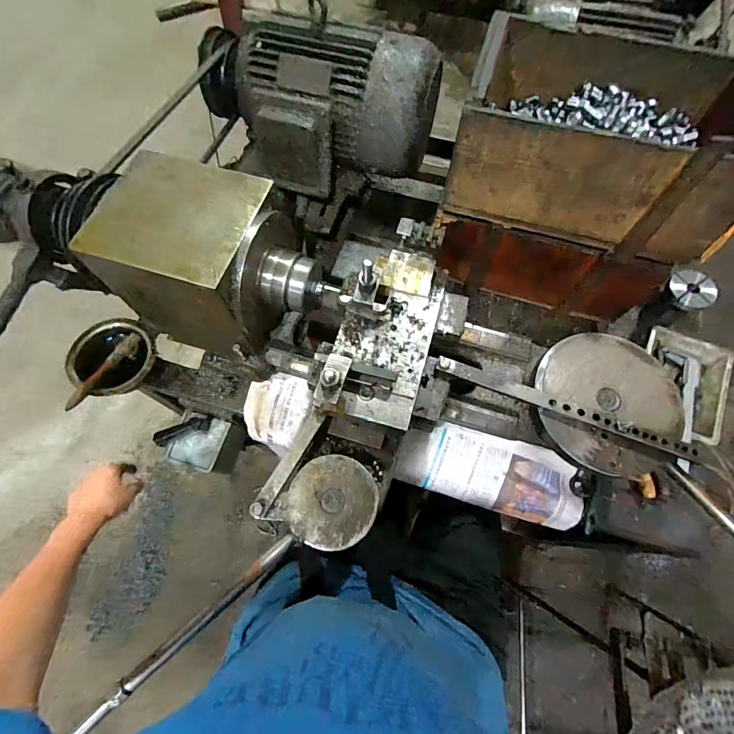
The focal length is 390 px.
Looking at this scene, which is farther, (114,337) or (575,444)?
(114,337)

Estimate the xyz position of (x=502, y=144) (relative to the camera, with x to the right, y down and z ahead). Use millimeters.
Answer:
(164, -269, 471)

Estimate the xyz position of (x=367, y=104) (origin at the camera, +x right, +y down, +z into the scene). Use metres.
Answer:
(0.000, -0.385, 0.571)

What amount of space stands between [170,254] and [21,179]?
0.226m

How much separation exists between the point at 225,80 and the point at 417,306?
0.527 metres

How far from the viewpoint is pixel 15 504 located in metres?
1.291

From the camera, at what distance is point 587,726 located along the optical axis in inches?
39.67

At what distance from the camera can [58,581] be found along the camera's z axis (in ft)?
1.384

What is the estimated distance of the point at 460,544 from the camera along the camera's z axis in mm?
584

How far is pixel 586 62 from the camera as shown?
24.55 inches

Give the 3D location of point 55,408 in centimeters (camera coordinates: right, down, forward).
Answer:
(-110.0, 14.6, 137.5)

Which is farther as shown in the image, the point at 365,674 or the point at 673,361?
the point at 673,361

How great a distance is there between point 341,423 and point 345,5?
1319 millimetres

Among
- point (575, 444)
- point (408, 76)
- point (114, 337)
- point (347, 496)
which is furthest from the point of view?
point (114, 337)

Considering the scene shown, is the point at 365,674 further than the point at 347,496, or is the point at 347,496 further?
the point at 347,496

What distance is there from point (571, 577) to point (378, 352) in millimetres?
1153

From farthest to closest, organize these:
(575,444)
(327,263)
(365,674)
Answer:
(327,263), (575,444), (365,674)

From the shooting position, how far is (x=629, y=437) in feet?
1.583

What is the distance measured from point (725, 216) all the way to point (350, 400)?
50.4cm

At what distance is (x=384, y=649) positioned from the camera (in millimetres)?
332

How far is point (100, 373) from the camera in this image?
24.09 inches

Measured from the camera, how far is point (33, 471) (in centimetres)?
132.9

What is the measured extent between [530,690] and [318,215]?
1.397 meters
